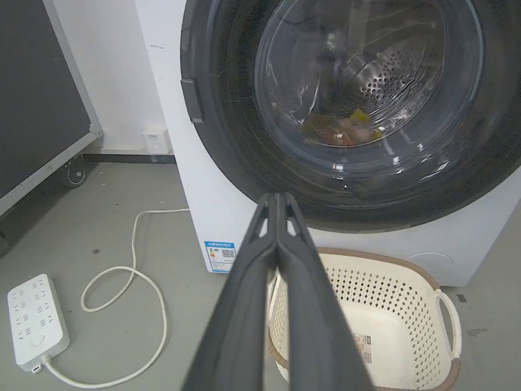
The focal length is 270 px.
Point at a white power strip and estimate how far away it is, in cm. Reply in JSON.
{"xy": [39, 331], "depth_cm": 56.9}
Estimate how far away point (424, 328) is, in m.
0.497
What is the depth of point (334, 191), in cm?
45.9
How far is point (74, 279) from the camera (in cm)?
71.6
